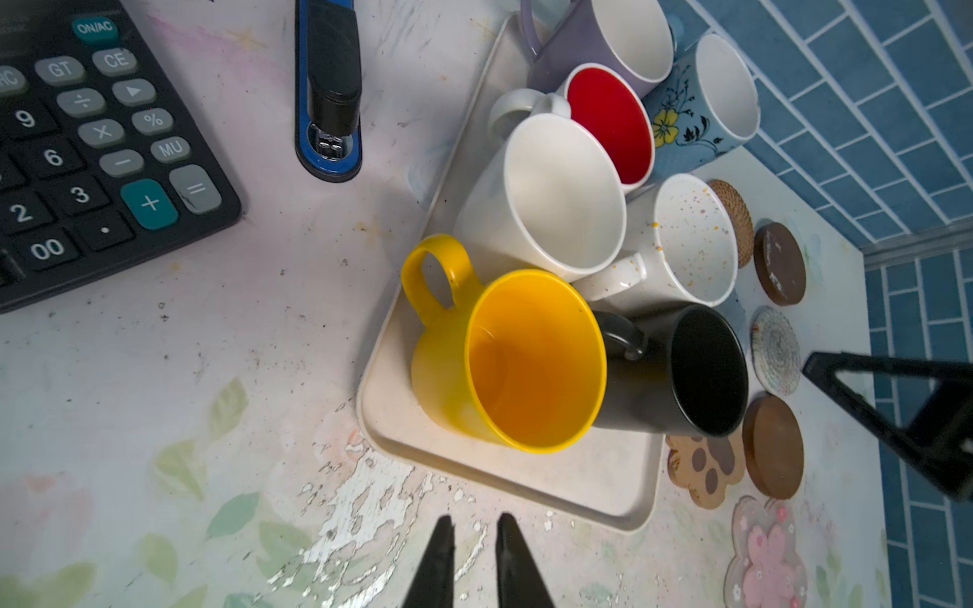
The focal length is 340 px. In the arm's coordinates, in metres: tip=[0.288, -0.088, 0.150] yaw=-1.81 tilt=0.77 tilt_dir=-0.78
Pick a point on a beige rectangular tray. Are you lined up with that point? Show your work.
Beige rectangular tray: pixel (596, 480)
Spot straight below the gripper: (369, 455)
Gap right in the image ≈ 0.189 m
Gap up in the image ≈ -0.033 m
Image right, in the arm's axes = (cos(yaw), sin(yaw)) = (cos(-1.81), sin(-1.81)) = (-0.237, -0.972)
Image up, in the arm's axes = (-sin(yaw), cos(yaw)) = (0.972, -0.237)
Move = gap right × image right + gap up × image up = 0.189 × (-0.237, -0.972) + (-0.033) × (0.972, -0.237) = (-0.077, -0.176) m
Target = tip + move = (0.288, -0.088) + (-0.077, -0.176) = (0.211, -0.264) m
Distance to move = √((-0.077)² + (-0.176)²) = 0.192 m
Lined up (within 0.02 m)? 0.192 ≥ 0.02, so no
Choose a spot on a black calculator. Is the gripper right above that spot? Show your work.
Black calculator: pixel (116, 186)
Spot straight below the gripper: (369, 455)
Gap right in the image ≈ -0.132 m
Gap up in the image ≈ 0.131 m
Image right, in the arm's axes = (cos(yaw), sin(yaw)) = (cos(-1.81), sin(-1.81)) = (-0.237, -0.972)
Image up, in the arm's axes = (-sin(yaw), cos(yaw)) = (0.972, -0.237)
Move = gap right × image right + gap up × image up = -0.132 × (-0.237, -0.972) + 0.131 × (0.972, -0.237) = (0.159, 0.097) m
Target = tip + move = (0.288, -0.088) + (0.159, 0.097) = (0.447, 0.009) m
Distance to move = √(0.159² + 0.097²) = 0.186 m
Lined up (within 0.02 m)? 0.186 ≥ 0.02, so no
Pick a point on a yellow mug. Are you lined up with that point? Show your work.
Yellow mug: pixel (532, 345)
Spot straight below the gripper: (369, 455)
Gap right in the image ≈ 0.091 m
Gap up in the image ≈ 0.063 m
Image right, in the arm's axes = (cos(yaw), sin(yaw)) = (cos(-1.81), sin(-1.81)) = (-0.237, -0.972)
Image up, in the arm's axes = (-sin(yaw), cos(yaw)) = (0.972, -0.237)
Move = gap right × image right + gap up × image up = 0.091 × (-0.237, -0.972) + 0.063 × (0.972, -0.237) = (0.040, -0.103) m
Target = tip + move = (0.288, -0.088) + (0.040, -0.103) = (0.328, -0.191) m
Distance to move = √(0.040² + (-0.103)²) = 0.110 m
Lined up (within 0.02 m)? 0.110 ≥ 0.02, so no
